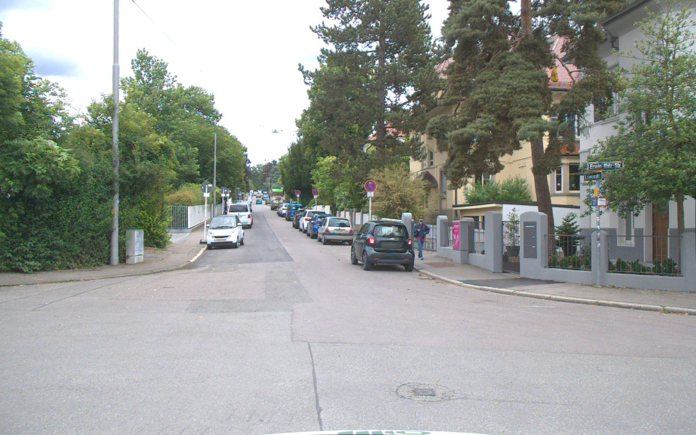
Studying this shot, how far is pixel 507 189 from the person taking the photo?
122ft

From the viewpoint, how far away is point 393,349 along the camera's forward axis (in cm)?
707

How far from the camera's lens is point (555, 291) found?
13664 mm

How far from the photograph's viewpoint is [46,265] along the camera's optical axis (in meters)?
16.1

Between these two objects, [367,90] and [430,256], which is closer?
[430,256]

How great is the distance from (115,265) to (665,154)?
16.1m

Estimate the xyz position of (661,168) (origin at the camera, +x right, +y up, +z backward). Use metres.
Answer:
(7.12, 1.01, -13.52)

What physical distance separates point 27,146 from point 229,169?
5040cm

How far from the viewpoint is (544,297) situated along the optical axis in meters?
13.2

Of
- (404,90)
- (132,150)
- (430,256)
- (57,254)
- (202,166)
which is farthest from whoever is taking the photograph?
(202,166)

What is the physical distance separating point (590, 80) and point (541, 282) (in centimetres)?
564

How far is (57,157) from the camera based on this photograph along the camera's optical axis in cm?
1522

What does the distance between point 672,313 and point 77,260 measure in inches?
615

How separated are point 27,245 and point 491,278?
12644 mm

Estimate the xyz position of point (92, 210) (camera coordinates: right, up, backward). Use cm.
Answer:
(-792, 9, -1777)

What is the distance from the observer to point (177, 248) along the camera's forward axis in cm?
2777

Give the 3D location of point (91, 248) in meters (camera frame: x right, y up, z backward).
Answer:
(-8.01, -1.01, -17.89)

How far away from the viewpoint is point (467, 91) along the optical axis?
18.4 meters

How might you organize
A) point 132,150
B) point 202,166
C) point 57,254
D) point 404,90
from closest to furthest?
point 57,254
point 132,150
point 404,90
point 202,166

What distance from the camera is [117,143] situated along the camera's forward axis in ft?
61.9

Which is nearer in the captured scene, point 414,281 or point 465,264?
point 414,281

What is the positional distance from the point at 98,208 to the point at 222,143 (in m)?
47.8

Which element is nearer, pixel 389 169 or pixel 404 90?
pixel 389 169
